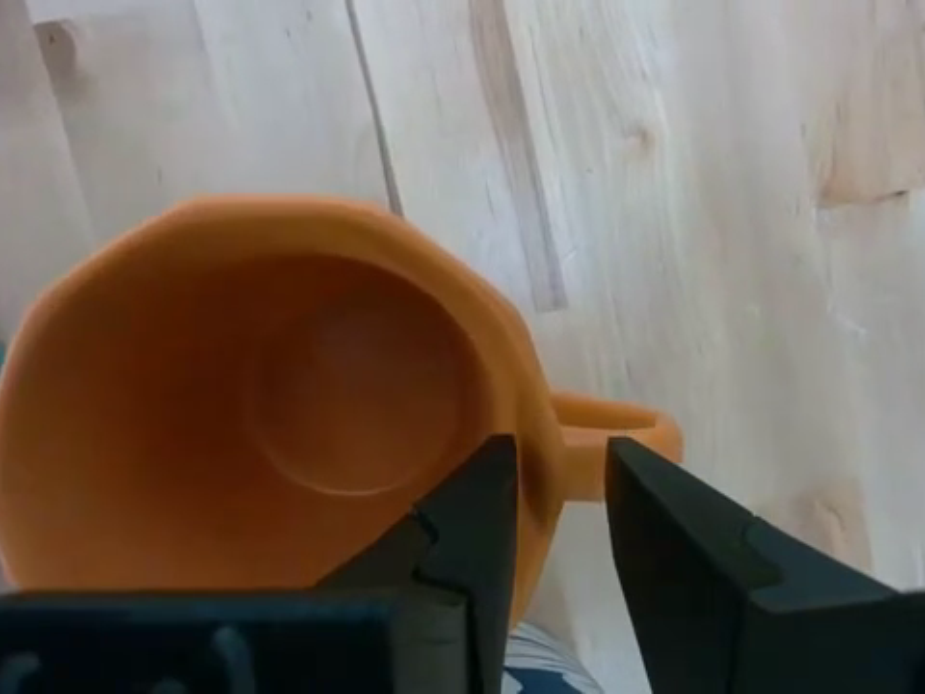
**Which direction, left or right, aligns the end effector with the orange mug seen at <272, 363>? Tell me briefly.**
Relative to the gripper, the orange mug seen at <272, 363> is on the left.

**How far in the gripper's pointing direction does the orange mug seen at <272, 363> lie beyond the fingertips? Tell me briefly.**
The axial distance from the jaws to the orange mug seen at <272, 363> is 0.060 m.

